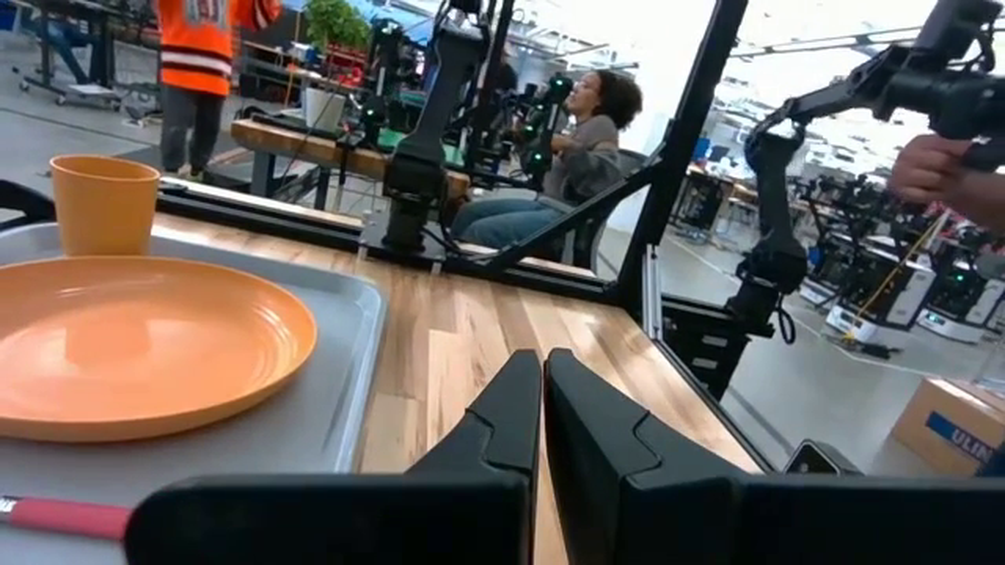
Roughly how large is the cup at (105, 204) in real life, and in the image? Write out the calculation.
Physical size ≈ 9.4 cm
Edges: (105, 157), (105, 255)
Size in pixels = 255 − 157 = 98 px
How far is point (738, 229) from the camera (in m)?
5.206
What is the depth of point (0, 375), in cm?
32.7
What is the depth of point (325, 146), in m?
1.685
